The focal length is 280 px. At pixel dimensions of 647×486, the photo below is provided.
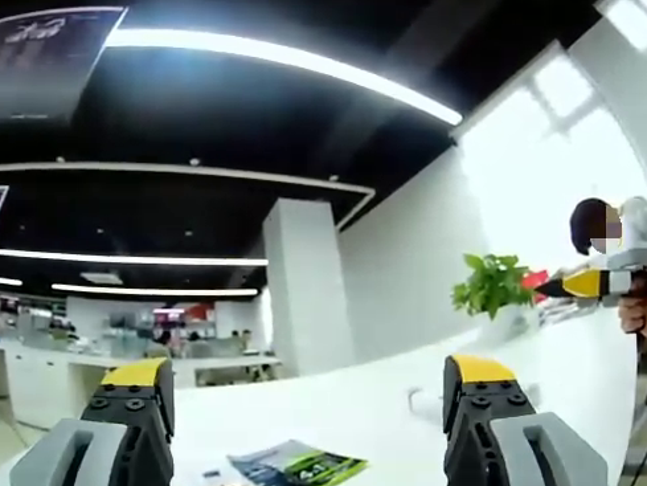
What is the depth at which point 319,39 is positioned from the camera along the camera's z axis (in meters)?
1.656

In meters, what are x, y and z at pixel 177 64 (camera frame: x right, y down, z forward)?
(-1.088, -1.363, 1.606)

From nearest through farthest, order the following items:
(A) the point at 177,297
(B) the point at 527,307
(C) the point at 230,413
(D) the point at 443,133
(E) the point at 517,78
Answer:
1. (C) the point at 230,413
2. (B) the point at 527,307
3. (E) the point at 517,78
4. (D) the point at 443,133
5. (A) the point at 177,297

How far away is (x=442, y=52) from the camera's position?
1.805m

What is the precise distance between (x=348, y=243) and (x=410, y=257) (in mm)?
1418

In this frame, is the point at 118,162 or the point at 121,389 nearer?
the point at 121,389

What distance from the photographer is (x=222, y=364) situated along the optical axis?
88.89 inches

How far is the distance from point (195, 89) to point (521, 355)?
2.564 m

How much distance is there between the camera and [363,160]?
316.0 cm

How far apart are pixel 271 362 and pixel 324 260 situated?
1353 mm

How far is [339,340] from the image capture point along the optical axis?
301.8 cm

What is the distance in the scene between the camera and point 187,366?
2039mm

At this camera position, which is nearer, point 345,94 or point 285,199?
point 345,94

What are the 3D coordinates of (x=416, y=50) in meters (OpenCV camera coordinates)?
(0.786, -1.538, 1.801)

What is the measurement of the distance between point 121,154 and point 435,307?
3.731 m

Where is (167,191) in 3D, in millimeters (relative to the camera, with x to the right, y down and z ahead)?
(-1849, -607, 2929)

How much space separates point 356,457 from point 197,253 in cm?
485.2

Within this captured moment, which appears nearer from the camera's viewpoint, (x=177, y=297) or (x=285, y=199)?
(x=285, y=199)

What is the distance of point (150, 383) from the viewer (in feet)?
0.257

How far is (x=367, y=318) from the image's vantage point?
3.887 metres

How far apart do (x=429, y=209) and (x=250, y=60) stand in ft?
7.810

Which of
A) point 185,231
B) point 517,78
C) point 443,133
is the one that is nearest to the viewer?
point 517,78

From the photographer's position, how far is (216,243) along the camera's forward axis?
14.410ft
